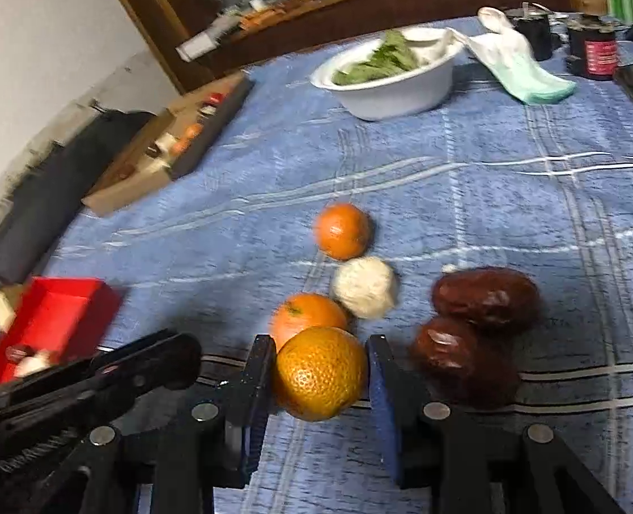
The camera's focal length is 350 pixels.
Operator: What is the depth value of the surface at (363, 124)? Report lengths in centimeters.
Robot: about 30.5 cm
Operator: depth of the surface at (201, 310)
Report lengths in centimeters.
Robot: about 23.2 cm
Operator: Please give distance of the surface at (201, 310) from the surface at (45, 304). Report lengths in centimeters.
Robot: about 32.6 cm
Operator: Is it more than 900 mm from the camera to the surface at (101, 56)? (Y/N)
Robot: Y
